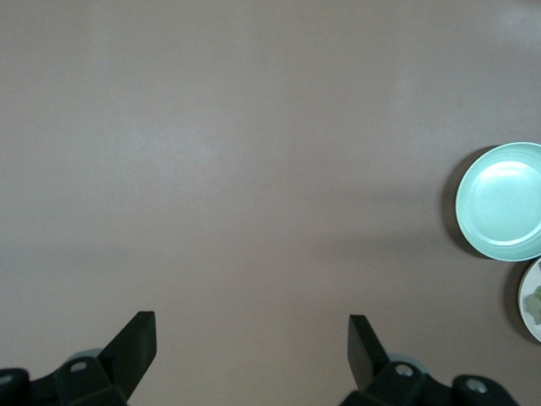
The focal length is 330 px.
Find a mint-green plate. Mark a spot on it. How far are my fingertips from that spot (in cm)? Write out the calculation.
Where the fingertips would meet: at (252, 330), depth ~ 16.4 cm
Mint-green plate: at (499, 194), depth ~ 55.4 cm
Forward = object depth - fingertip depth = 55.4 - 16.4 = 39.0 cm
Right of the fingertips ~ 39.6 cm
Down from the fingertips ~ -8.2 cm
Total distance = sqrt(forward**2 + right**2 + down**2) = sqrt(39.0**2 + 39.6**2 + (-8.2)**2) = 56.2 cm
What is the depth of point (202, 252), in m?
0.586
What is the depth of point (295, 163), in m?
0.564
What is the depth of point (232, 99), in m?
0.555
